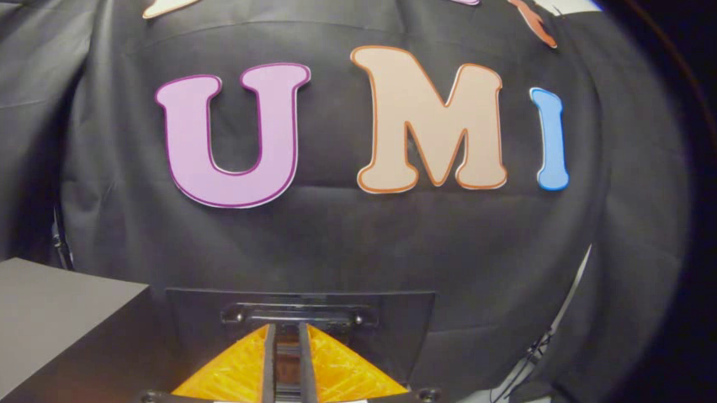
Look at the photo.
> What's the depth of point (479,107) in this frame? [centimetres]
48.1
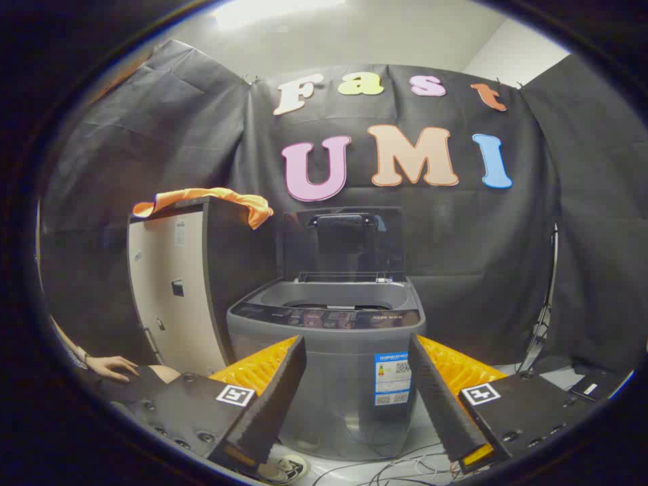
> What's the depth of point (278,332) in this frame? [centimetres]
36.0
